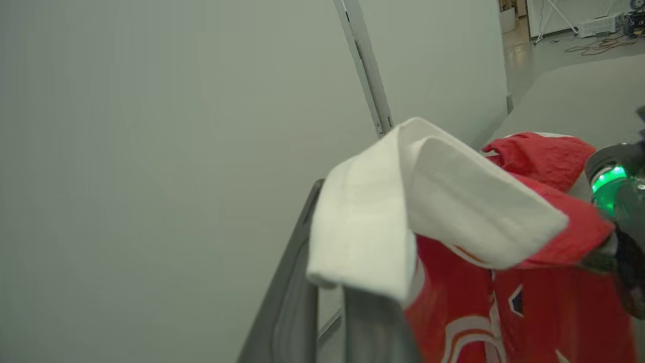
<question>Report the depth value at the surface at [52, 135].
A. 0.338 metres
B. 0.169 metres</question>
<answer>A.</answer>
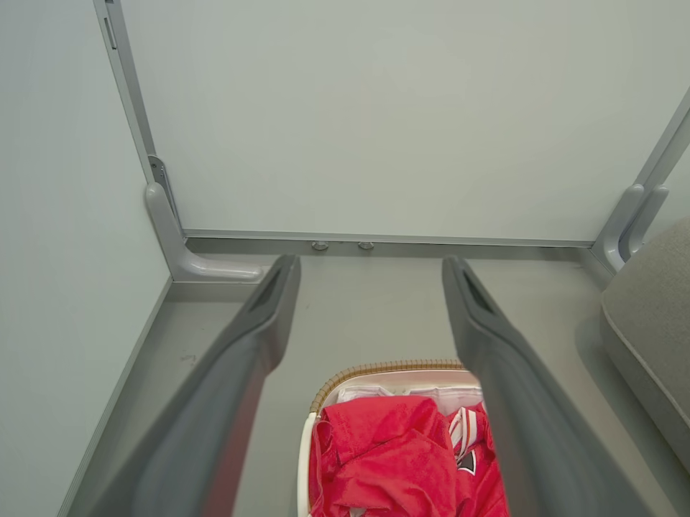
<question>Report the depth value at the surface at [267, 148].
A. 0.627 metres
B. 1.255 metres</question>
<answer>A.</answer>
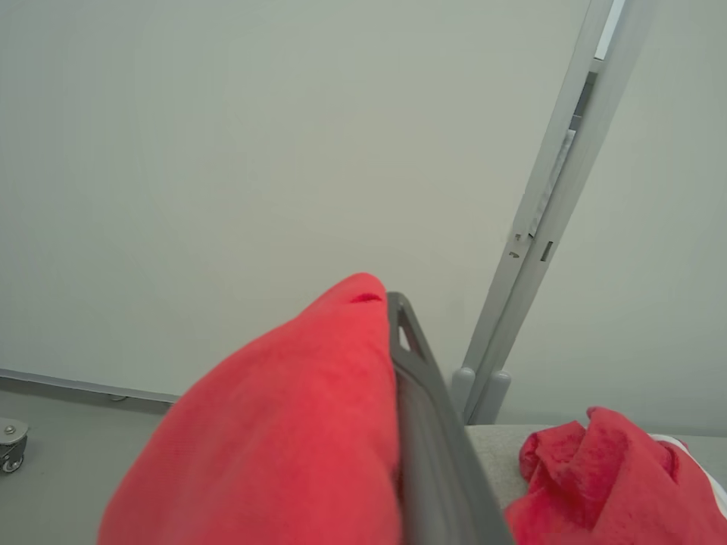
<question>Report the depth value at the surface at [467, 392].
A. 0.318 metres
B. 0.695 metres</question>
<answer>B.</answer>
